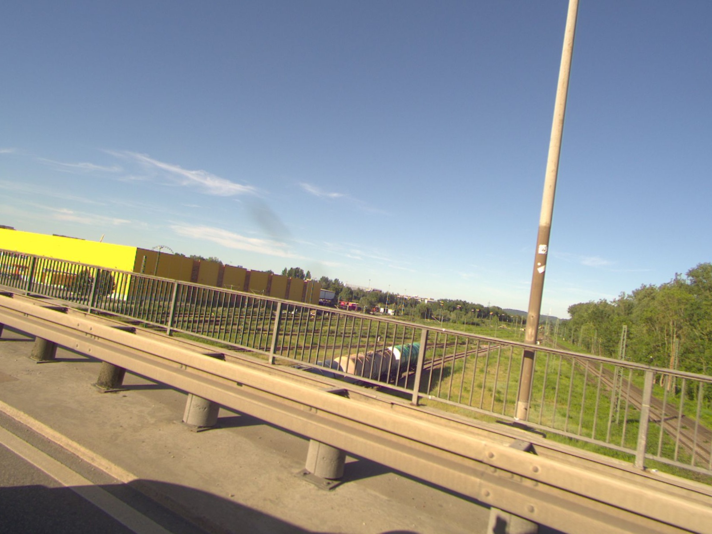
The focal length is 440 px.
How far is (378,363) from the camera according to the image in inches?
1847

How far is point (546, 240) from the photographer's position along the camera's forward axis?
17.4ft

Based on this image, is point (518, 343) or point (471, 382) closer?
point (518, 343)

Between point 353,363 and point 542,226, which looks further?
point 353,363

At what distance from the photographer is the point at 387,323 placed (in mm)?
5878

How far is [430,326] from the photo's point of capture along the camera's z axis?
561 cm

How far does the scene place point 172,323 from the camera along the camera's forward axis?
816 cm

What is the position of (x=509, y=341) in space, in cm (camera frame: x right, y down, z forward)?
(182, 84, 512)

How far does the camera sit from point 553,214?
534 cm

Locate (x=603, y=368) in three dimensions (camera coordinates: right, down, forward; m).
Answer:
(2.63, 1.04, 4.55)

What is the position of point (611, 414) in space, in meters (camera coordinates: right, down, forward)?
(28.77, 15.90, 48.17)

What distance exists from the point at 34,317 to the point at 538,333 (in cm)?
571

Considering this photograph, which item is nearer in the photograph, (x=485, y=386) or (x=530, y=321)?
(x=530, y=321)

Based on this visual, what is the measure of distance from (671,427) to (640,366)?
216 ft

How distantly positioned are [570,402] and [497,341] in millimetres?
59490

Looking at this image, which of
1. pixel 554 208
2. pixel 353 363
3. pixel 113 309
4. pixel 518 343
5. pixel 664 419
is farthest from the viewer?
pixel 664 419

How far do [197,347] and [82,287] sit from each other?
53997mm

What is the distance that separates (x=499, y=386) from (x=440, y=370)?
11.5m

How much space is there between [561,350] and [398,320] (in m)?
2.01

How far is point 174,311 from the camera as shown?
8172mm

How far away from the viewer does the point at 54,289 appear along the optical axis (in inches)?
400

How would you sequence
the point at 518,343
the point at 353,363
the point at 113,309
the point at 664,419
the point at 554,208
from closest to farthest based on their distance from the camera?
the point at 518,343 → the point at 554,208 → the point at 113,309 → the point at 353,363 → the point at 664,419

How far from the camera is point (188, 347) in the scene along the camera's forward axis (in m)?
59.5
